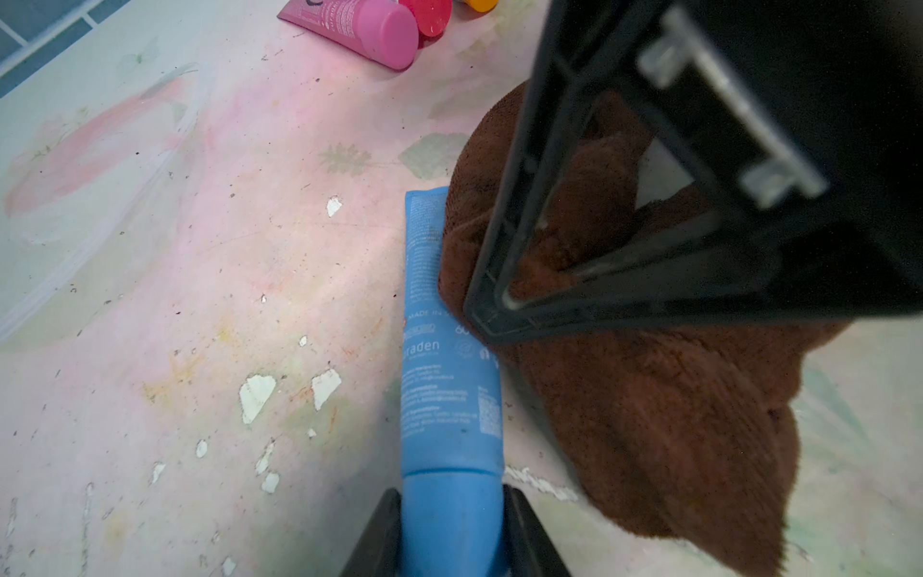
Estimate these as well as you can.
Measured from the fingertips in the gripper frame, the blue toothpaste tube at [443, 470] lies 0.00 meters to the left, 0.02 meters up and 0.01 meters back.
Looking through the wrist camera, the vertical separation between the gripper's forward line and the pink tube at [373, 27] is 0.14 meters up.
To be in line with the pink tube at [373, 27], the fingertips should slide 0.04 meters to the left.
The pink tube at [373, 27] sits 0.18 meters from the camera.
